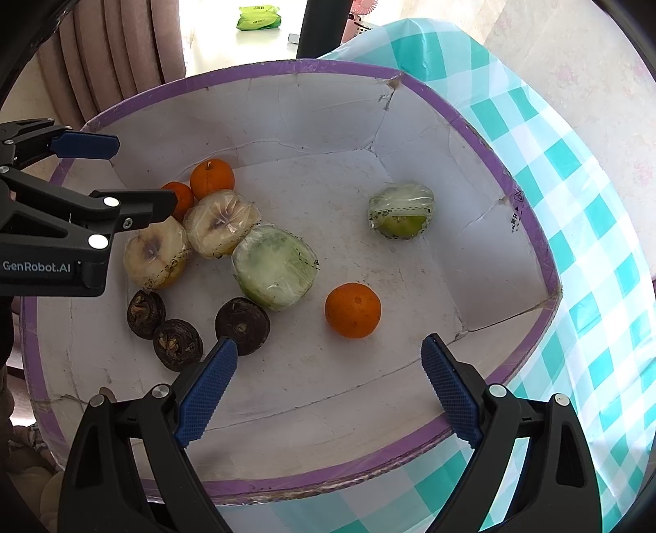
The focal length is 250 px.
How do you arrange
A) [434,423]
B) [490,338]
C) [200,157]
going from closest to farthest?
[434,423], [490,338], [200,157]

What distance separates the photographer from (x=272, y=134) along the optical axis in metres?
0.23

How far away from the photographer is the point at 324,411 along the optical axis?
0.491 ft

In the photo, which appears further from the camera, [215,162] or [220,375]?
[215,162]

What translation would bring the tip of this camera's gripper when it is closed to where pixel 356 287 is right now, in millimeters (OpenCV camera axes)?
(18, -26, 55)

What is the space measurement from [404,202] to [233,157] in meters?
0.18

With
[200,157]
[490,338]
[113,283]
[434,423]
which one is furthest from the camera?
[200,157]

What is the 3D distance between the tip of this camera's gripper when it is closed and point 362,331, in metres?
0.05

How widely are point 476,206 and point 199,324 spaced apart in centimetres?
24.9

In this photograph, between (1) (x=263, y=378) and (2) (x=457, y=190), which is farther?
(2) (x=457, y=190)

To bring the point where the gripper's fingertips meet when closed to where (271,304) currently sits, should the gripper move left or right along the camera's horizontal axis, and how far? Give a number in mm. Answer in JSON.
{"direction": "left", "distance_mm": 42}

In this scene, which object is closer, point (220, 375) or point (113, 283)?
point (220, 375)

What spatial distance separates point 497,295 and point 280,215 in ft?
0.68

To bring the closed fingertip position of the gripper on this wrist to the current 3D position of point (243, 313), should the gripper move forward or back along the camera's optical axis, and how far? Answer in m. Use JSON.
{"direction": "forward", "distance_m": 0.038}

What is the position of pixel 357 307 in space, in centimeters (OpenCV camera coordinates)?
(1.9, 2.4, 17.5)

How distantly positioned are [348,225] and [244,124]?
0.472 feet

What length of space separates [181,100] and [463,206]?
261 millimetres

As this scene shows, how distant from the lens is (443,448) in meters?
0.17

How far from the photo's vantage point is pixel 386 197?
219 mm

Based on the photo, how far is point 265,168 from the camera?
0.25 m

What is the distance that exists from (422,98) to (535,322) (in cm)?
21.0

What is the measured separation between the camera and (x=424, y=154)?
8.46 inches

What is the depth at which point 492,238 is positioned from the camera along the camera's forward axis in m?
0.17

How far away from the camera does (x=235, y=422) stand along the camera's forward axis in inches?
6.24

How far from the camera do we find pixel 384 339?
203mm

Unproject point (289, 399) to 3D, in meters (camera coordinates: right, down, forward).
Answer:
(-0.031, 0.096, 0.174)

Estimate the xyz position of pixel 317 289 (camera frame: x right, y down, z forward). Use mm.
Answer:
(-10, 14, 210)
